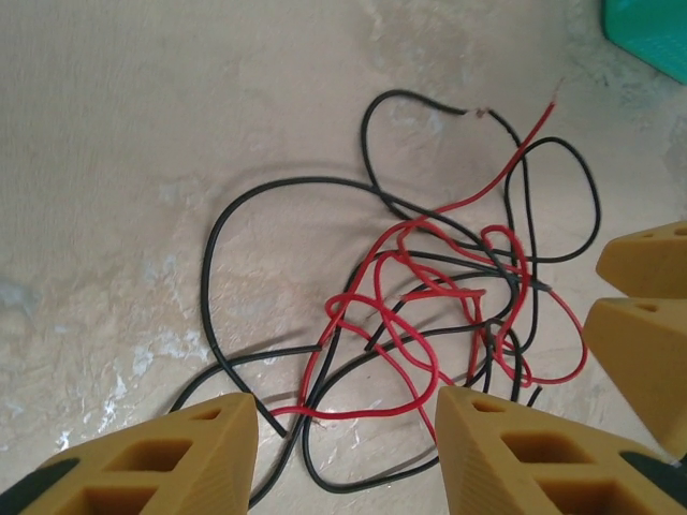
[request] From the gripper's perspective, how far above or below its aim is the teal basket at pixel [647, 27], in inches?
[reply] 3.5 inches up
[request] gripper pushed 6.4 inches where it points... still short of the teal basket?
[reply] yes
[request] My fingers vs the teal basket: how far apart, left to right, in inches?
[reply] 9.4 inches to the right
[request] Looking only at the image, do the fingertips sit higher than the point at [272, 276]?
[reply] no
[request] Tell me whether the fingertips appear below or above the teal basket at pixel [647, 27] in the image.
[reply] below
